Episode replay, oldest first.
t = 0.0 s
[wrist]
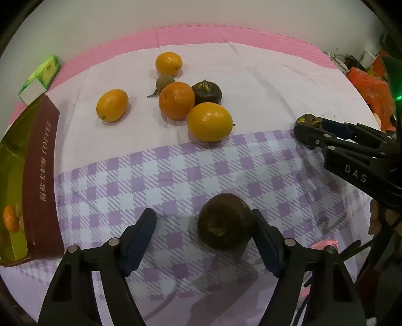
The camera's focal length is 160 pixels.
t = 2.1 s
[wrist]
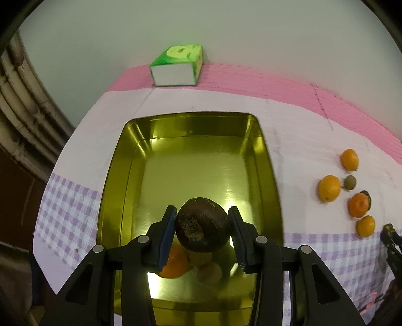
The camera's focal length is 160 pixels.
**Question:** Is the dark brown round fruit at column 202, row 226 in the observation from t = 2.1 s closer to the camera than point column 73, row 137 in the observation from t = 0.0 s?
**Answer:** Yep

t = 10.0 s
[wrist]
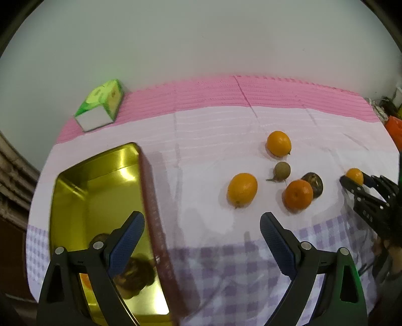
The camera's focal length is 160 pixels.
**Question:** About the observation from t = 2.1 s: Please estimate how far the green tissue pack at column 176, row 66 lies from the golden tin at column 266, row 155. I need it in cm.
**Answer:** 24.8

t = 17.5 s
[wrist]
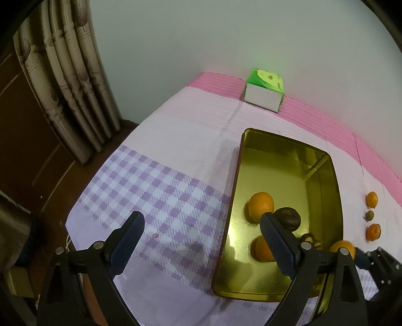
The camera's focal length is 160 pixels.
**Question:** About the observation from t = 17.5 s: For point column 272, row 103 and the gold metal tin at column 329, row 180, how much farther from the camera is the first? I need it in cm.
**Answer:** 12.5

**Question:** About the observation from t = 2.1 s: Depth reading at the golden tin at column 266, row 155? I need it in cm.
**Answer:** 15.3

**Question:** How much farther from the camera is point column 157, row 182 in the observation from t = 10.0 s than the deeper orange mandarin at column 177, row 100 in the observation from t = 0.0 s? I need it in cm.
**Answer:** 8.5

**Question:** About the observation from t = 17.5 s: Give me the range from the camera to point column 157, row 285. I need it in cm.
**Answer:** 15.0

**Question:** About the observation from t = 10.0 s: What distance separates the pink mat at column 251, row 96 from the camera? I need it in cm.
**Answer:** 30.9

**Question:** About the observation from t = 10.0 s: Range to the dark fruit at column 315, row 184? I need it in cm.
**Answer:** 16.7

